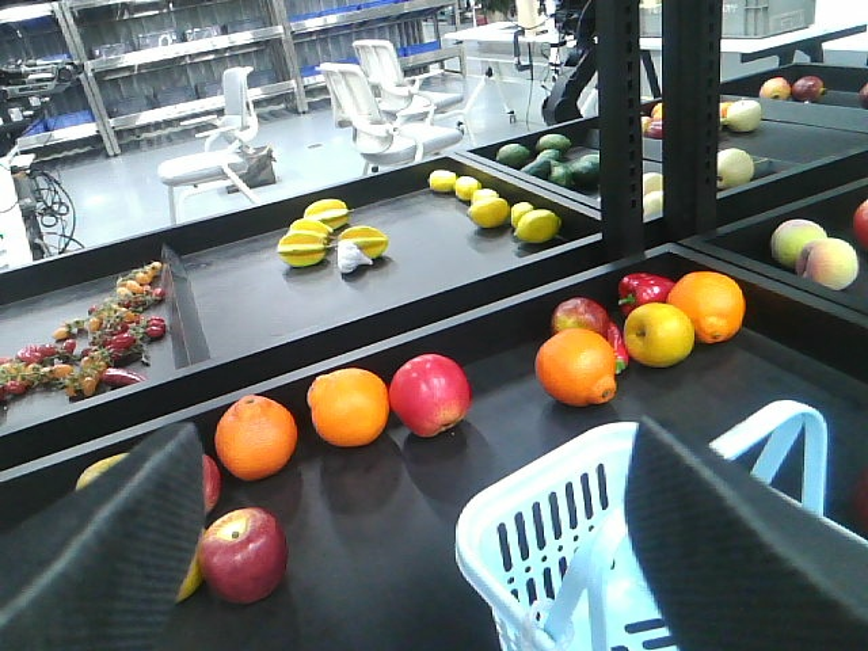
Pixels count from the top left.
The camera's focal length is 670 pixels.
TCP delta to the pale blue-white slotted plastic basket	Right: 10 cm, then down: 30 cm, then forward: 31 cm.
